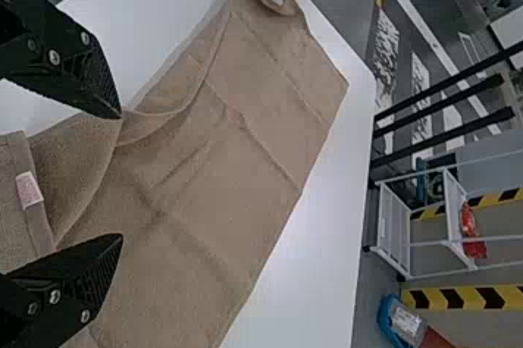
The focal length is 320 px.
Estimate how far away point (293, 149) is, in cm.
56.3
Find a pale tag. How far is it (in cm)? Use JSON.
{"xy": [30, 190], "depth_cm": 29.2}
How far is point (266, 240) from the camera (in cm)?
45.5
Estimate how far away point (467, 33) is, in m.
6.642
